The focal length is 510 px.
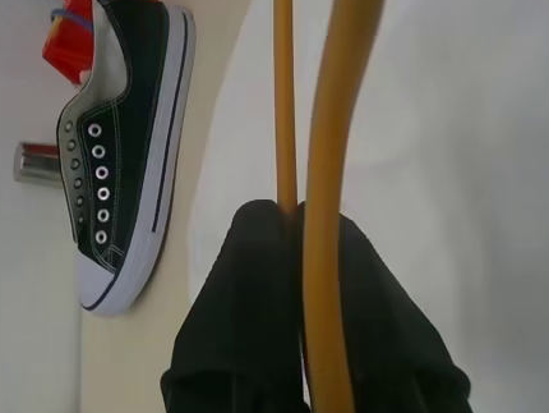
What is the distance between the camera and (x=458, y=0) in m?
0.19

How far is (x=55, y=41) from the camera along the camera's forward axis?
0.49 m

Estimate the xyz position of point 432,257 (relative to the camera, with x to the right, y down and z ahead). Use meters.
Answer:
(0.060, 0.019, 0.197)

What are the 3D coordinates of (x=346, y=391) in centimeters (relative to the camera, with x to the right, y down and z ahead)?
(0.8, 2.2, 6.2)

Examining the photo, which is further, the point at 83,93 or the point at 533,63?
the point at 83,93

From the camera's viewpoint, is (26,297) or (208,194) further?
(26,297)

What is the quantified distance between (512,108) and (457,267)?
5.9cm

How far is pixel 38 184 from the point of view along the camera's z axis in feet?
1.82

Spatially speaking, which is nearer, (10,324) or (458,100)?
(458,100)

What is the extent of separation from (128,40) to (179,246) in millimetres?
168

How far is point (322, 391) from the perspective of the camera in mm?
62

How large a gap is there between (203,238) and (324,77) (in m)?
0.29

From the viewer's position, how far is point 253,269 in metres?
0.07

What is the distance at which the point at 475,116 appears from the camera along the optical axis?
0.18 metres

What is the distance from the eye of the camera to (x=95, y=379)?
50.5 centimetres

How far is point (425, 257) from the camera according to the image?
199 millimetres

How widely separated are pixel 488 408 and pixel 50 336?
19.13 inches

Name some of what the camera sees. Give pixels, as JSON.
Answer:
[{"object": "close wire hanger", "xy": [331, 193]}]
